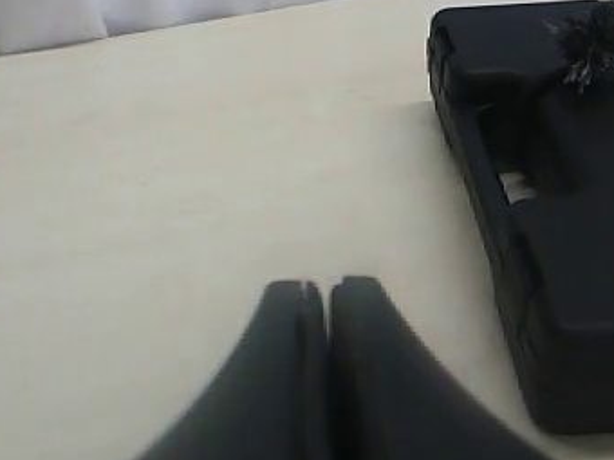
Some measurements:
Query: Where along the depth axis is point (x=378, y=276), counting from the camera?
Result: 413mm
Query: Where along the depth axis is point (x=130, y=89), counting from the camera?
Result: 580mm
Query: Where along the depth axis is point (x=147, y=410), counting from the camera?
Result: 361mm
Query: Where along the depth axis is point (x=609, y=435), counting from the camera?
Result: 336mm
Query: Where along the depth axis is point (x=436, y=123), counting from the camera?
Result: 519mm
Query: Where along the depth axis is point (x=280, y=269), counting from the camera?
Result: 423mm
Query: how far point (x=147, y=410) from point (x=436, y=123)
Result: 250mm
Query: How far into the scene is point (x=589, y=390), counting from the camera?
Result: 318mm
